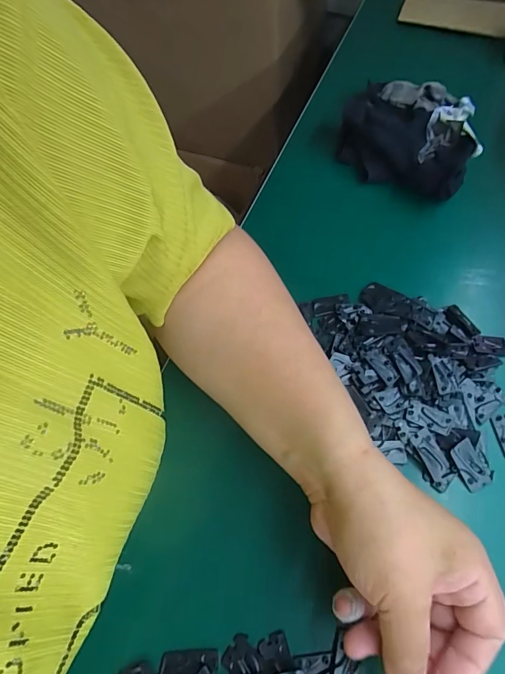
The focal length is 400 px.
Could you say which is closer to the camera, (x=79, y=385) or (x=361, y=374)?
(x=79, y=385)

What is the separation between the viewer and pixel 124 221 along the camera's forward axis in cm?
19.2

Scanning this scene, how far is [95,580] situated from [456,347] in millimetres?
283

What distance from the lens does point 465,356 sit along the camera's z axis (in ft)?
1.00

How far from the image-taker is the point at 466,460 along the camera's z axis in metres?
0.27

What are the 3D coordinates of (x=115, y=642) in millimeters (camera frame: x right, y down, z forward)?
(-80, 182, 256)

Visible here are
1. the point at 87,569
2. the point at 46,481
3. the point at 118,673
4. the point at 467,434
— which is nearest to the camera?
the point at 46,481

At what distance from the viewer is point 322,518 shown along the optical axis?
0.23 m

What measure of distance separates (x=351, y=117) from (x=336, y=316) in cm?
23.9

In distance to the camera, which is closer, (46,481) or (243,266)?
(46,481)

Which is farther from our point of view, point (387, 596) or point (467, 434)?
point (467, 434)

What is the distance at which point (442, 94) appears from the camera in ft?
1.42

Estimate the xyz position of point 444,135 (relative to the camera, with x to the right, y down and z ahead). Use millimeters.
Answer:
(188, -198, 371)

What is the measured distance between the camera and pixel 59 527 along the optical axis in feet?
0.61

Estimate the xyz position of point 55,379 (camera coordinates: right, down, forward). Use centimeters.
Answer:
(-8.1, 1.7, 17.8)

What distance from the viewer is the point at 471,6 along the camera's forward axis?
0.57 meters

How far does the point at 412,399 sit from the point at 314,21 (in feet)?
3.11

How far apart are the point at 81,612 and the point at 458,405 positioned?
0.26m

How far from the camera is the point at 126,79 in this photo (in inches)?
8.08

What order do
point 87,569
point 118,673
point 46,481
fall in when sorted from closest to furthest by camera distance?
point 46,481, point 87,569, point 118,673

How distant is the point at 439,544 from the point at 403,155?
0.34 meters

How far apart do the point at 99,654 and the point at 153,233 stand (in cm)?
24.5

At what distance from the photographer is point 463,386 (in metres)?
0.30
